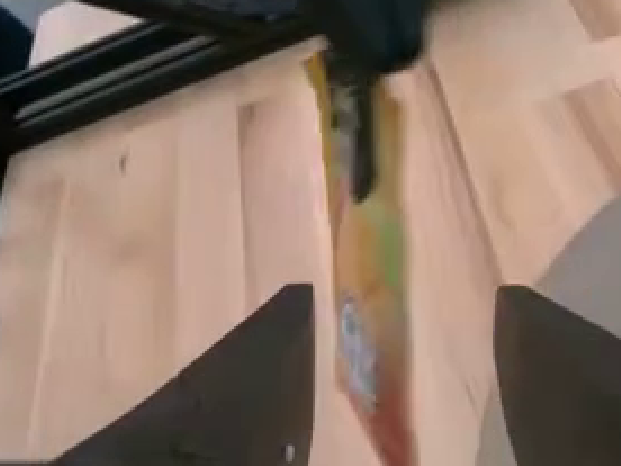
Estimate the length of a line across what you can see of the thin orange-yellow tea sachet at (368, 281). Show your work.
True span: about 1.2 cm
Edge pixels: (334, 285), (406, 278)
Span in the image = sqrt((406 - 334)^2 + (285 - 278)^2) = 72 px
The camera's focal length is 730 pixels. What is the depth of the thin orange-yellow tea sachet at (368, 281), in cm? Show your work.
Depth = focal length * true span / span in the image = 730 * 1.2 / 72 = 12.2 cm
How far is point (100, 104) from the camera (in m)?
0.552
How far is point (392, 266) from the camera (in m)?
0.118
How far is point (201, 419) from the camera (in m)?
0.065
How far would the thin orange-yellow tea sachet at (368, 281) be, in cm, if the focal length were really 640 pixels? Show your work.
Depth = focal length * true span / span in the image = 640 * 1.2 / 72 = 10.7 cm
